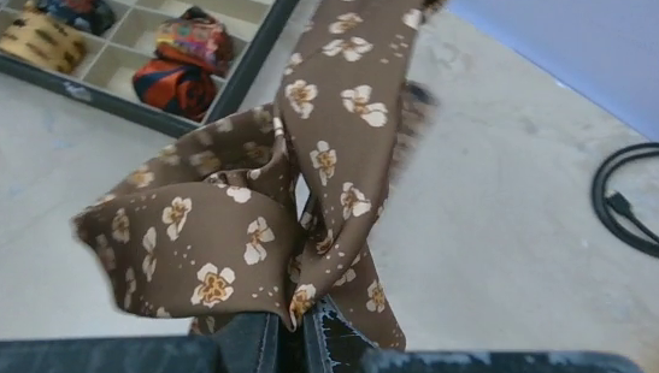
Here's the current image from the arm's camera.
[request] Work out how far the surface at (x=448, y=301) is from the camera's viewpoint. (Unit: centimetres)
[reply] 51.0 cm
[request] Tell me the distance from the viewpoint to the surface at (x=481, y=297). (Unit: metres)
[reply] 0.510 m
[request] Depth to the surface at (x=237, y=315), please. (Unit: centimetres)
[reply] 10.9 cm
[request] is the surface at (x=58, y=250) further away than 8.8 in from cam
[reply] Yes
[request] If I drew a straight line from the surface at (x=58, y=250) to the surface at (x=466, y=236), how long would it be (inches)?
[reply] 16.7 in
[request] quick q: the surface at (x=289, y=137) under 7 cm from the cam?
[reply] No
